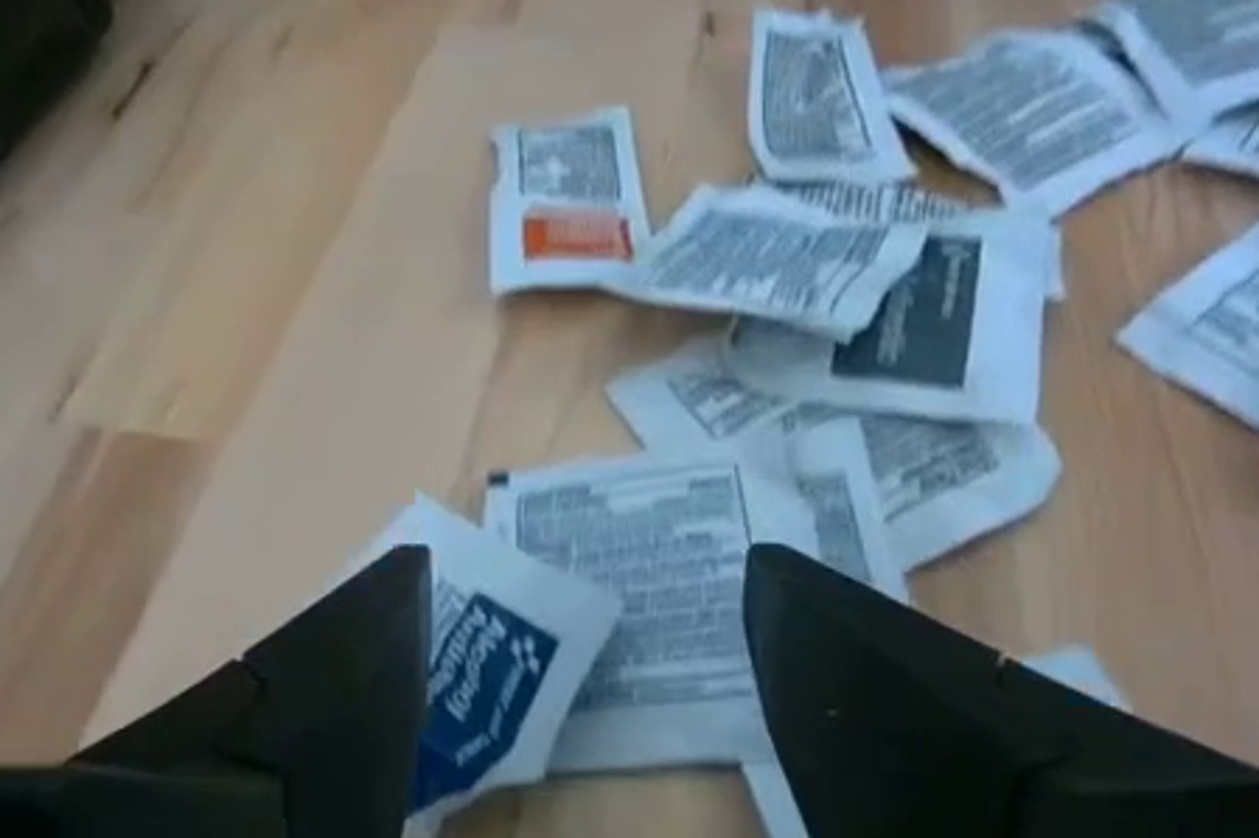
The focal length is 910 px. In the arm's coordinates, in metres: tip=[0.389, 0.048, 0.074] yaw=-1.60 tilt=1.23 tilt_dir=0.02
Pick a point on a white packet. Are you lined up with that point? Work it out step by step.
White packet: at (660, 581)
Where the gripper would land, going straight down: (606, 694)
Offset right in the picture ≈ 0.009 m
Offset up in the picture ≈ 0.016 m
Picture right, in the arm's axes = (cos(yaw), sin(yaw)) = (cos(-1.60), sin(-1.60)) = (-0.029, -1.000)
Picture up, in the arm's axes = (-sin(yaw), cos(yaw)) = (1.000, -0.029)
Move = offset right × picture right + offset up × picture up = 0.009 × (-0.029, -1.000) + 0.016 × (1.000, -0.029) = (0.016, -0.009) m
Goal = tip + move = (0.389, 0.048) + (0.016, -0.009) = (0.405, 0.039) m
Distance to move = √(0.016² + (-0.009)²) = 0.018 m
Lined up (within 0.02 m)? 0.018 < 0.02, so yes
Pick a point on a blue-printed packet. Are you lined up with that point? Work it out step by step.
Blue-printed packet: at (483, 676)
Where the gripper would land, going straight down: (606, 694)
Offset right in the picture ≈ -0.017 m
Offset up in the picture ≈ 0.005 m
Picture right, in the arm's axes = (cos(yaw), sin(yaw)) = (cos(-1.60), sin(-1.60)) = (-0.029, -1.000)
Picture up, in the arm's axes = (-sin(yaw), cos(yaw)) = (1.000, -0.029)
Move = offset right × picture right + offset up × picture up = -0.017 × (-0.029, -1.000) + 0.005 × (1.000, -0.029) = (0.005, 0.017) m
Goal = tip + move = (0.389, 0.048) + (0.005, 0.017) = (0.394, 0.065) m
Distance to move = √(0.005² + 0.017²) = 0.018 m
Lined up (within 0.02 m)? 0.018 < 0.02, so yes
